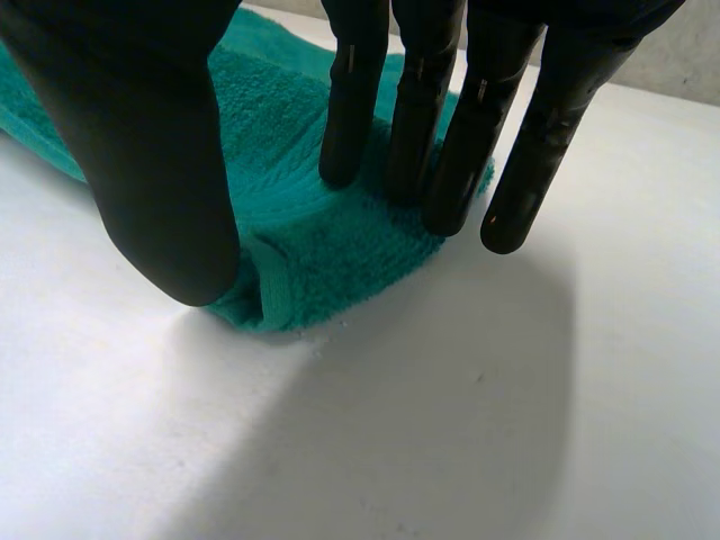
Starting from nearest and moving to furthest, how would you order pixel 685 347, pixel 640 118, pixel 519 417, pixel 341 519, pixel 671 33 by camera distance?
pixel 341 519 → pixel 519 417 → pixel 685 347 → pixel 640 118 → pixel 671 33

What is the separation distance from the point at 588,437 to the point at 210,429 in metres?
0.088

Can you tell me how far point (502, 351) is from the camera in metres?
0.124

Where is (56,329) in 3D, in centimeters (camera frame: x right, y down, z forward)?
(-7.4, 1.6, 10.9)

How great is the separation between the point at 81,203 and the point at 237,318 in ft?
0.267

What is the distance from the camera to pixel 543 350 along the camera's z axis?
0.417 ft

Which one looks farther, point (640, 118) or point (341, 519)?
point (640, 118)

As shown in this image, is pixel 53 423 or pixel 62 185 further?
pixel 62 185

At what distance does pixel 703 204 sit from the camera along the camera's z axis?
0.757ft

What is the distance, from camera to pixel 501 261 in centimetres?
16.0

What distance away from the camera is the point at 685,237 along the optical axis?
19.6 centimetres

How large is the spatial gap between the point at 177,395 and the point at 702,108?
57.7 cm

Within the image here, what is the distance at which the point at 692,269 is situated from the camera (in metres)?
0.176

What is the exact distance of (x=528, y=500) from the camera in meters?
0.092

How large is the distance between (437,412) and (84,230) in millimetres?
121

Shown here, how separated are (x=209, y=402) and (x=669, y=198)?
248mm

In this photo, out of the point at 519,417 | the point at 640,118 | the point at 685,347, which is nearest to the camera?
the point at 519,417

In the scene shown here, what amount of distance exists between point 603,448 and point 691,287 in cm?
9.7

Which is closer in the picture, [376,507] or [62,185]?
[376,507]

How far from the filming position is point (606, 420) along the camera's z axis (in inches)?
4.37

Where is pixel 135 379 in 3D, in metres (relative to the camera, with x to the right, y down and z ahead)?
(-0.050, 0.026, 0.101)

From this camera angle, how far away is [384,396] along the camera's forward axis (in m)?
0.107

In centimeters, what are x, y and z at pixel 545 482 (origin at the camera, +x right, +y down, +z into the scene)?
(4.1, 4.7, 9.5)
